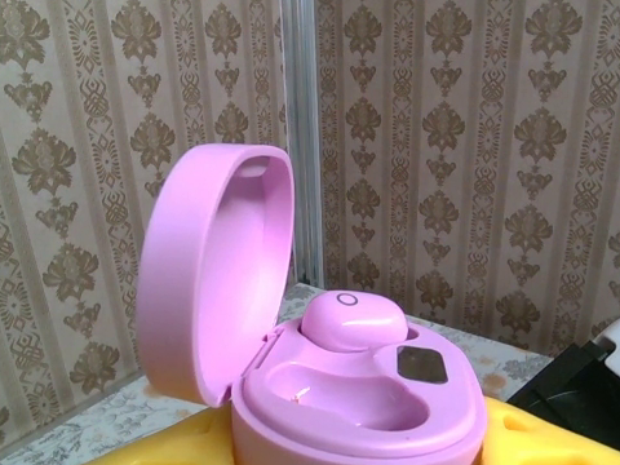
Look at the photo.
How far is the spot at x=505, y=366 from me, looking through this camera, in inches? 26.0 inches.
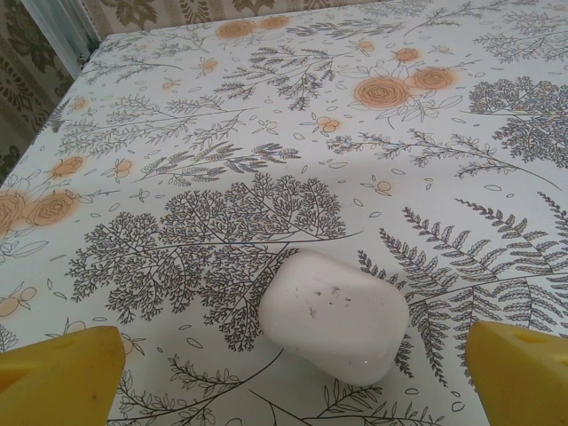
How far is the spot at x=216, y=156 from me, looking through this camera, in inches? 9.2 inches.
